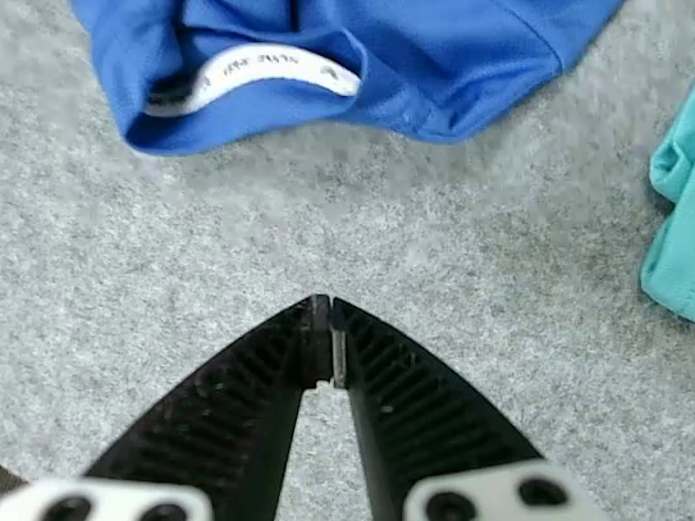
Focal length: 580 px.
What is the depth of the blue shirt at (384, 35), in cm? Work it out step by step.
Actual size ~ 14.6 cm
Edges: (91, 35), (594, 35)
Size in the image = 594 - 91 = 503 px
Distance from the camera = focal length * actual size / size in the image = 580 * 14.6 / 503 = 16.8 cm
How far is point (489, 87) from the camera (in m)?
0.172
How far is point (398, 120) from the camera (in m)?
0.158
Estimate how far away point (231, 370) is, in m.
0.104
